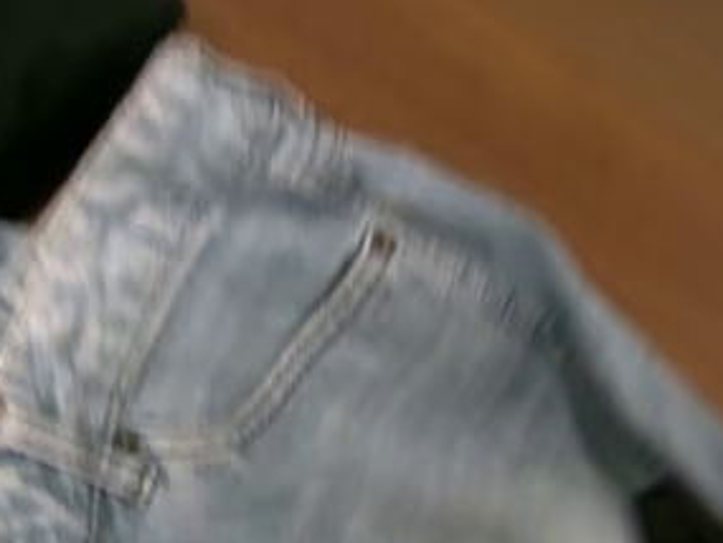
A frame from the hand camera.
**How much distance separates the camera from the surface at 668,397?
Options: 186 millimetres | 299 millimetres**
299 millimetres

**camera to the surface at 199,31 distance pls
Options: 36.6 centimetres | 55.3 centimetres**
36.6 centimetres

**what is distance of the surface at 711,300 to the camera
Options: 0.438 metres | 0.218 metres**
0.438 metres

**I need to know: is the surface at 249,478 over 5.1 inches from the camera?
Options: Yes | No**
Yes

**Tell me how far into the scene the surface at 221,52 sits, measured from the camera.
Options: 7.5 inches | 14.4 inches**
14.4 inches

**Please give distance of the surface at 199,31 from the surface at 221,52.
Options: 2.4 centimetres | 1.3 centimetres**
1.3 centimetres

